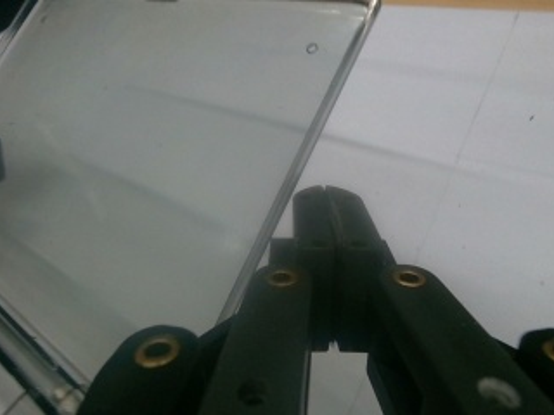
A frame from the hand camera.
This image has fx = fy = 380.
Let me know the depth of the lid at (161, 130). If something is missing from the image, reply "N/A". 0.247 meters
Seen from the camera, which is farther off, pixel (96, 153) or pixel (26, 59)? pixel (26, 59)
Measure pixel (199, 156) to pixel (345, 312), straight line. 0.163 meters
